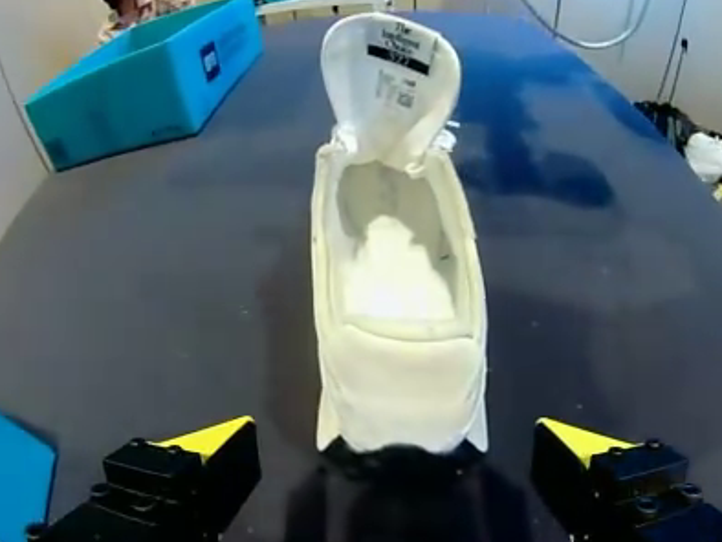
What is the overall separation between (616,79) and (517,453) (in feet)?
8.212

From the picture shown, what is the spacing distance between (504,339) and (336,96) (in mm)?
179

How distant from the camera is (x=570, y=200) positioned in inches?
12.46

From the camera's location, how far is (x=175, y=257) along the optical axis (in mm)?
315

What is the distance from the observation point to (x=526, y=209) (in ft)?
1.023

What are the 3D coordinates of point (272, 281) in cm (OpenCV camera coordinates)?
(-6.7, 0.7, 28.6)

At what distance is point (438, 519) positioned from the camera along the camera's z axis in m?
0.168

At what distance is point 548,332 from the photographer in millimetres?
233

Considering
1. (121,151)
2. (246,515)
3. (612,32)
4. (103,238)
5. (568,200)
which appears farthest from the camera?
(612,32)

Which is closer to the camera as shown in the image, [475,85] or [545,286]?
[545,286]

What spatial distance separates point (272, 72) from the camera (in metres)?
0.597

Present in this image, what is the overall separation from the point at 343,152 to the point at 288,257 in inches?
5.56

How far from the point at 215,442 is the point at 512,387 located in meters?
0.183

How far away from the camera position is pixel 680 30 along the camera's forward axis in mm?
1337

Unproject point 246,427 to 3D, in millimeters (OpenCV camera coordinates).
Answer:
(-32, 42, 96)

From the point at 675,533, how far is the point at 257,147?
1.508ft

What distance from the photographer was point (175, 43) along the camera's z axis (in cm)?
37.6

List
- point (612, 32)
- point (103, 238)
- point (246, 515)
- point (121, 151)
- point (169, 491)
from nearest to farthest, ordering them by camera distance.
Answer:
point (169, 491), point (246, 515), point (103, 238), point (121, 151), point (612, 32)

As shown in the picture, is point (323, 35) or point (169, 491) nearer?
point (169, 491)

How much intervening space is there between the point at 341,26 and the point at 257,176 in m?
0.233

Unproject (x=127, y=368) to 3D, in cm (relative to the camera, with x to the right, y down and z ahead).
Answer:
(-17.6, 7.1, 24.5)

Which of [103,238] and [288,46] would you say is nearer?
[103,238]

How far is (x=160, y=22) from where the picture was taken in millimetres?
625
